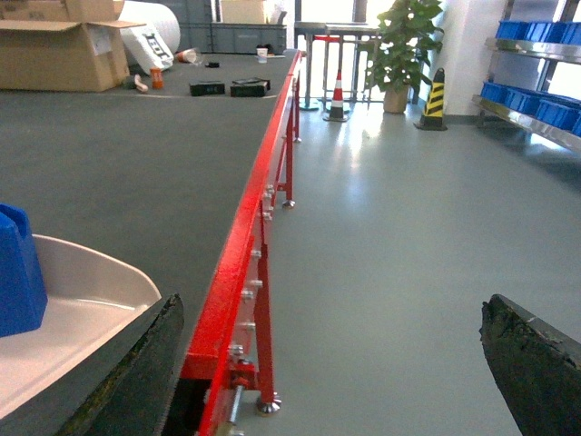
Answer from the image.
Measured from the camera, the point at (150, 259) is 49 centimetres away.
The camera's distance to the point at (5, 253) comes out to 23 centimetres.
The estimated depth of the point at (220, 136) from the camera is 98 centimetres.
The depth offset of the point at (245, 195) relative to the point at (110, 395) is 62 centimetres.
The camera's distance to the point at (213, 320) comes out to 39 centimetres.
